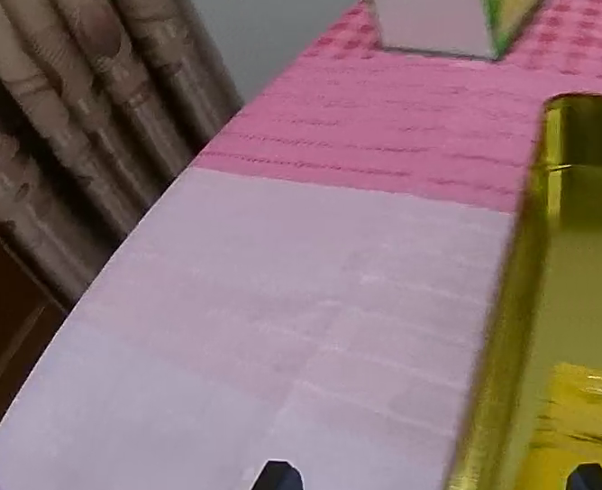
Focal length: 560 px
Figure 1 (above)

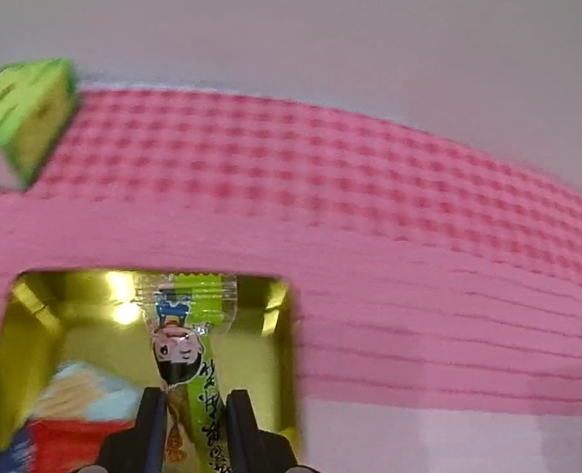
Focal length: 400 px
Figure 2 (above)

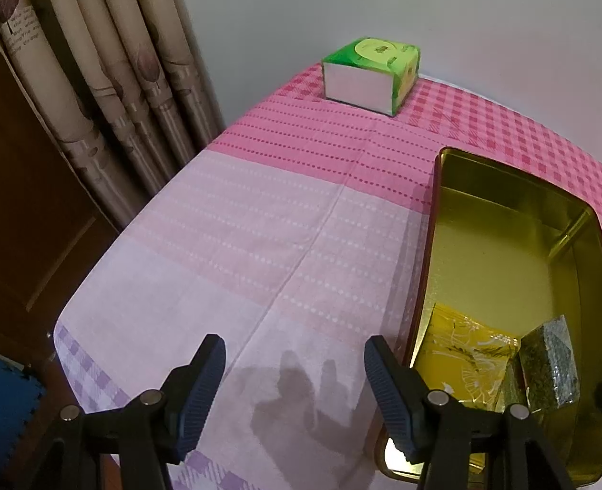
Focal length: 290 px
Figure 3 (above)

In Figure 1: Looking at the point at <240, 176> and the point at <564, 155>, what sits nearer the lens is the point at <564, 155>.
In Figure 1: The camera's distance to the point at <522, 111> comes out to 31.0 cm.
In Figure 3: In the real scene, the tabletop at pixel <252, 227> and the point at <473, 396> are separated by 20.7 cm, point to point.
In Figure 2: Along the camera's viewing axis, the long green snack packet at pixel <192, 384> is 10.1 cm out.
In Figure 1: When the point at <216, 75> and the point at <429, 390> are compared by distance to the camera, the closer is the point at <429, 390>.
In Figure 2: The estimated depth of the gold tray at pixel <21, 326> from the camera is 20.3 cm.
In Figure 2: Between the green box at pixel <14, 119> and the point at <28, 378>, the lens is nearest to the point at <28, 378>.
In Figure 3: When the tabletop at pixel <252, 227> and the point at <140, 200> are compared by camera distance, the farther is the point at <140, 200>.
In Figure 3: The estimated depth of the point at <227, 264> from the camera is 22.5 cm.
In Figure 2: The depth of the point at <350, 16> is 33.1 cm.
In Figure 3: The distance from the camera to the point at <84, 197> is 61.3 cm.
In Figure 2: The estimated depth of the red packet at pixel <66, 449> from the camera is 15.6 cm.
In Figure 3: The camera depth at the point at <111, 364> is 18.1 cm.
